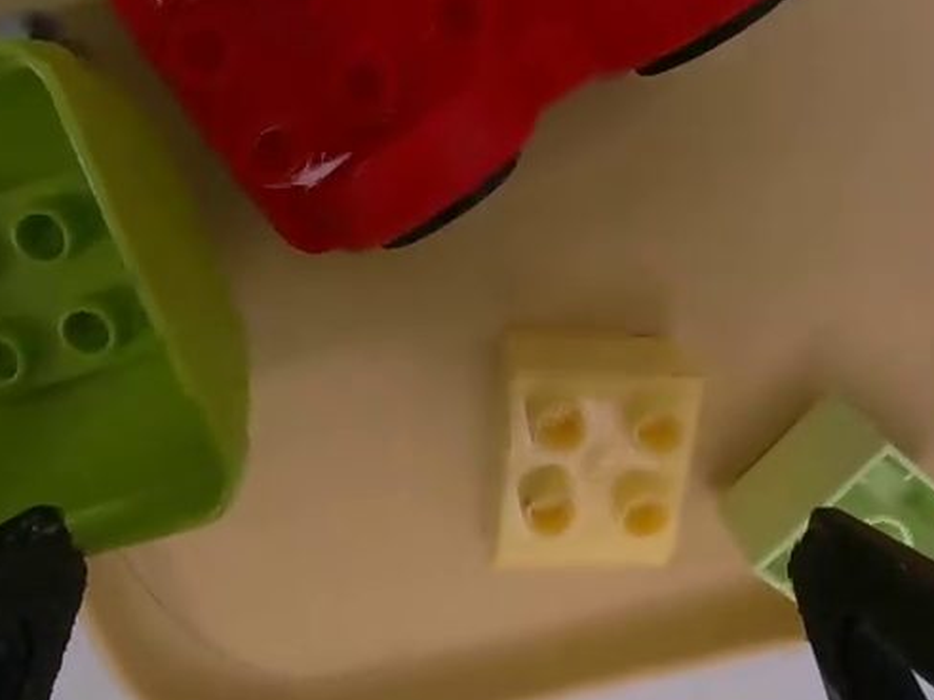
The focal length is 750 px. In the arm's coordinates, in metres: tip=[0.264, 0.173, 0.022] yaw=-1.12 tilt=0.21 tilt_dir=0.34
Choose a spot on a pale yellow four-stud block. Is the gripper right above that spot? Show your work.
Pale yellow four-stud block: pixel (602, 455)
Spot straight below the gripper: (425, 391)
Gap right in the picture ≈ 0.029 m
Gap up in the picture ≈ -0.004 m
Picture right, in the arm's axes = (cos(yaw), sin(yaw)) = (cos(-1.12), sin(-1.12)) = (0.436, -0.900)
Picture up, in the arm's axes = (-sin(yaw), cos(yaw)) = (0.900, 0.436)
Move = gap right * picture right + gap up * picture up = 0.029 * (0.436, -0.900) + (-0.004) * (0.900, 0.436) = (0.009, -0.028) m
Target = tip + move = (0.264, 0.173) + (0.009, -0.028) = (0.273, 0.145) m
Distance to move = sqrt(0.009^2 + (-0.028)^2) = 0.029 m
Lined up (within 0.02 m)? 0.029 >= 0.02, so no
